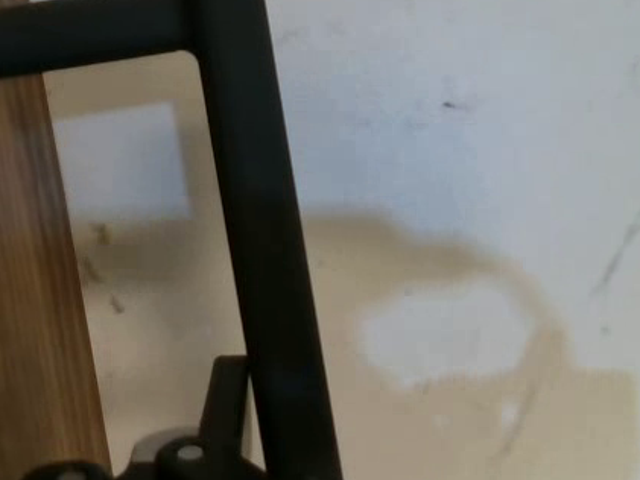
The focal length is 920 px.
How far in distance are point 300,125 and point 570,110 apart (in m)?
0.073

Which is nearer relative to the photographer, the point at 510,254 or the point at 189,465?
the point at 189,465

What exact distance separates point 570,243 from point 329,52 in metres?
0.084

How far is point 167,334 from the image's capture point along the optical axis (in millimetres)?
251

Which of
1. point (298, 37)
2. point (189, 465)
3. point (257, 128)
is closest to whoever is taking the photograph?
point (189, 465)

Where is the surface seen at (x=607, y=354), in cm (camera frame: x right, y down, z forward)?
(7.8, 3.1, 25.6)

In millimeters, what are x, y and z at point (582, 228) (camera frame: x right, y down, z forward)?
(71, -3, 254)

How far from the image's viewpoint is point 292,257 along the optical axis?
0.171m

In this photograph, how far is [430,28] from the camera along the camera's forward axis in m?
0.250

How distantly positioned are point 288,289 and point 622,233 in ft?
0.399

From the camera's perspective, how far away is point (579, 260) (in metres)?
0.255

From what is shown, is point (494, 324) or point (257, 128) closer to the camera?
point (257, 128)

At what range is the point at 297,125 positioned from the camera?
250mm

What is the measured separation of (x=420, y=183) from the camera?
0.826ft

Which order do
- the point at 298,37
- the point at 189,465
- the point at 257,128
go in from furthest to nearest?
the point at 298,37 > the point at 257,128 > the point at 189,465

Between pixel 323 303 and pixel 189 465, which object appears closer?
pixel 189 465

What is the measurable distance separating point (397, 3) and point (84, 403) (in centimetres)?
13.3

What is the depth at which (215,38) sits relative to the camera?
6.48 inches

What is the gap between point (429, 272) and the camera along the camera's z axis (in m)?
0.253

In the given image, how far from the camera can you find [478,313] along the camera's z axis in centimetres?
25.4

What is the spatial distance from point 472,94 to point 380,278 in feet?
0.183

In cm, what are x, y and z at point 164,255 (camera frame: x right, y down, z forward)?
(-4.2, 0.4, 25.0)

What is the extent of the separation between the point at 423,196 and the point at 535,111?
0.038 meters
